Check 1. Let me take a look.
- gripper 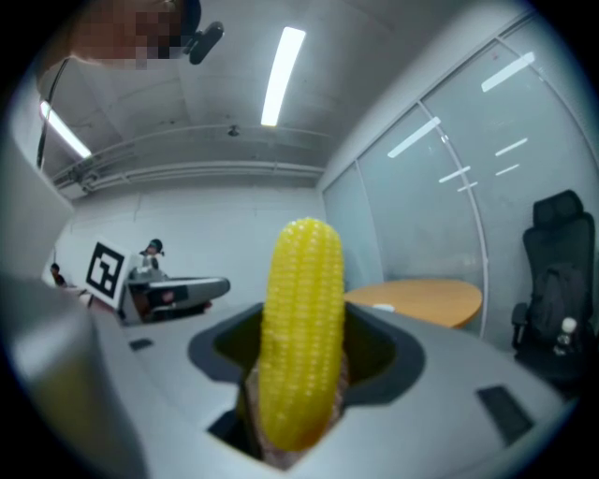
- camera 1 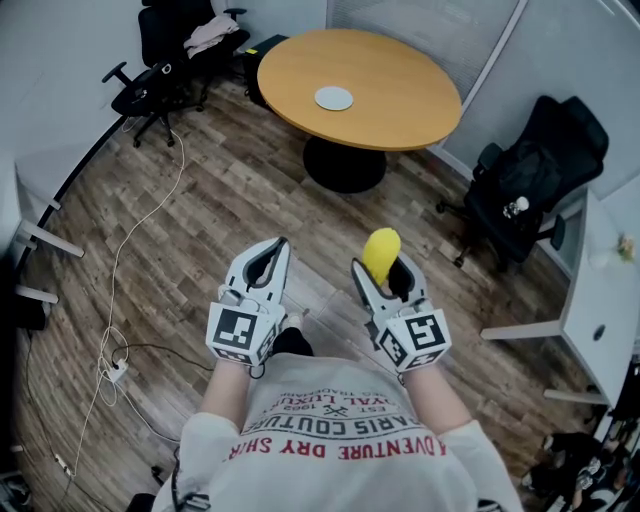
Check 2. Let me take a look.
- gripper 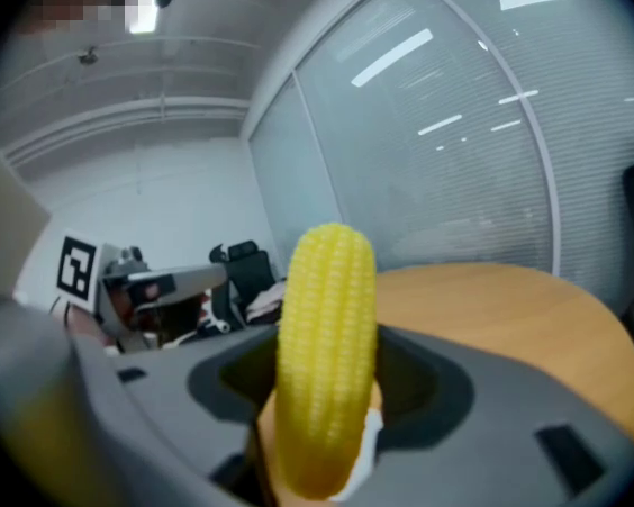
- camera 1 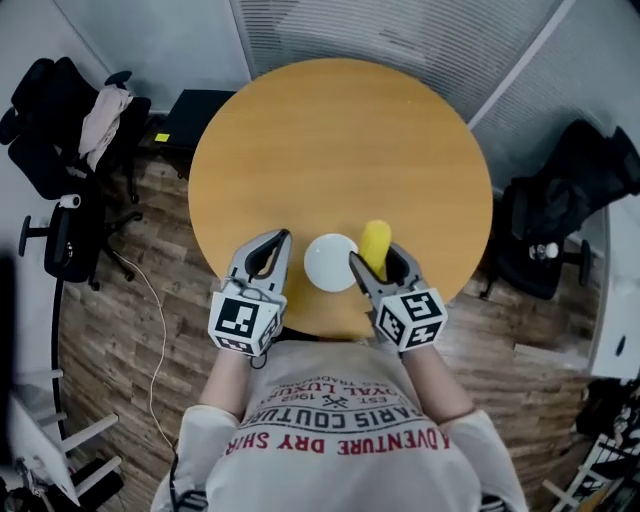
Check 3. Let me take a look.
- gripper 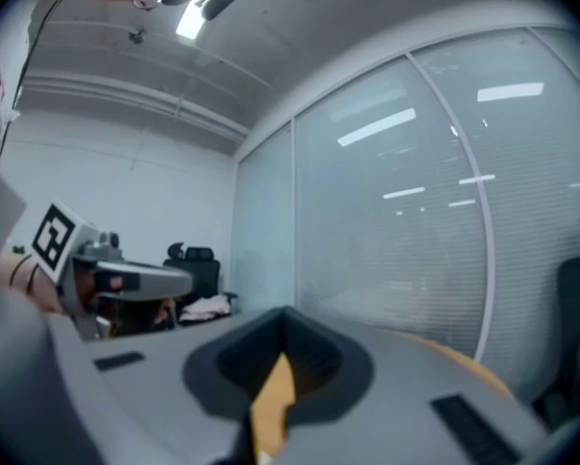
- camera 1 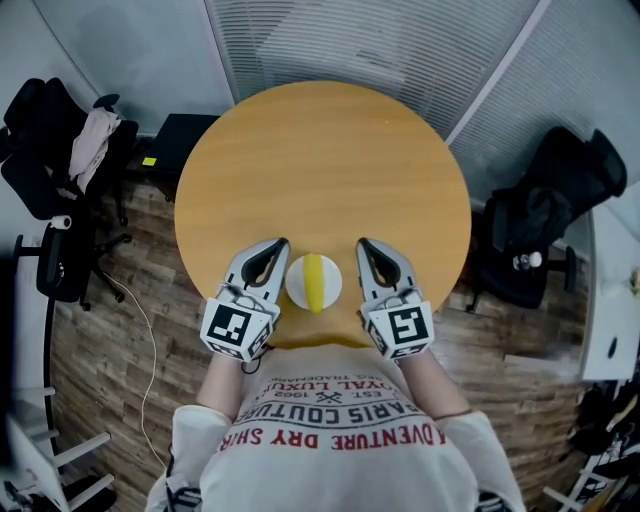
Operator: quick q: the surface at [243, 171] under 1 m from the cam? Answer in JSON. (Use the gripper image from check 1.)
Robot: {"value": false}
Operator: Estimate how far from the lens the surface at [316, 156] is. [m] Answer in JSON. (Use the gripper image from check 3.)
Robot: {"value_m": 1.08}
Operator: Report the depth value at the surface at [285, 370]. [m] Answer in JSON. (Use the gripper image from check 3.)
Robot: {"value_m": 0.39}
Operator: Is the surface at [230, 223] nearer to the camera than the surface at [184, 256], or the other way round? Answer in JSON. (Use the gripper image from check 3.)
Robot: {"value": "surface at [184, 256]"}
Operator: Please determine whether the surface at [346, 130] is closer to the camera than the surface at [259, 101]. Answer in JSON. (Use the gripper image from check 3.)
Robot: {"value": true}
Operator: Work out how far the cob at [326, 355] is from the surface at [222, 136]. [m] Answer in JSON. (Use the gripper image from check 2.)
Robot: {"value_m": 2.61}
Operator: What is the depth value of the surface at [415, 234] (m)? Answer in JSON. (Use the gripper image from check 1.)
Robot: {"value_m": 1.15}
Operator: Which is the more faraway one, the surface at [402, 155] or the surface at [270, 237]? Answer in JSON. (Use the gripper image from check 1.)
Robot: {"value": "surface at [270, 237]"}
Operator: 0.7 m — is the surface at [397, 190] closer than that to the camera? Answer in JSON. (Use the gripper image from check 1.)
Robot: {"value": false}
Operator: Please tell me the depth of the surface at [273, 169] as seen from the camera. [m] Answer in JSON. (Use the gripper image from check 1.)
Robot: {"value_m": 2.32}
